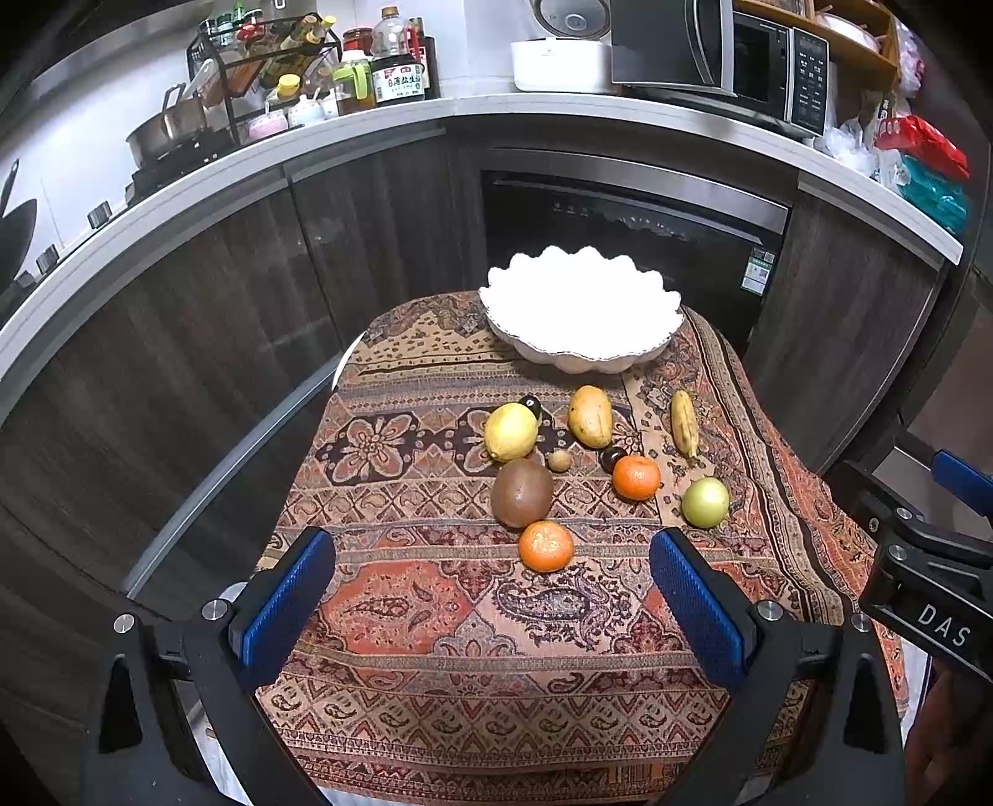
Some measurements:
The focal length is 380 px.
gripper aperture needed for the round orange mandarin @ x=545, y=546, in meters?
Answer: 0.048 meters or so.
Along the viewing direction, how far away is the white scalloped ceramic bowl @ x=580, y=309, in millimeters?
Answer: The white scalloped ceramic bowl @ x=580, y=309 sits about 575 millimeters away.
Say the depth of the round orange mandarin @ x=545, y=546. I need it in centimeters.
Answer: The camera is 30.2 centimeters from the round orange mandarin @ x=545, y=546.
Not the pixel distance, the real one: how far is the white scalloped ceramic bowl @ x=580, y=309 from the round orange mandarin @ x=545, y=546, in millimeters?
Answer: I'd say 403 millimeters.
